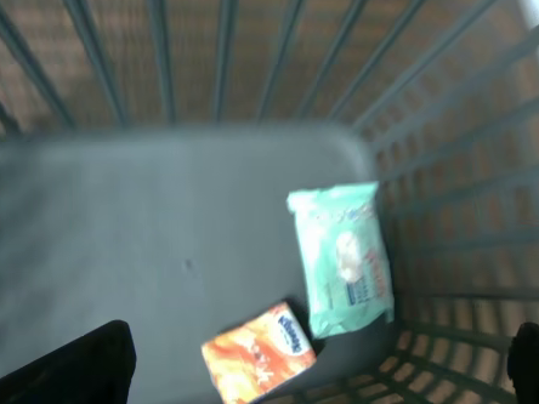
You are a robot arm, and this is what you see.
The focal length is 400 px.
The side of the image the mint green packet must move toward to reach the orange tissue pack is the left.
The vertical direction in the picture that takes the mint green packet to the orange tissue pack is down.
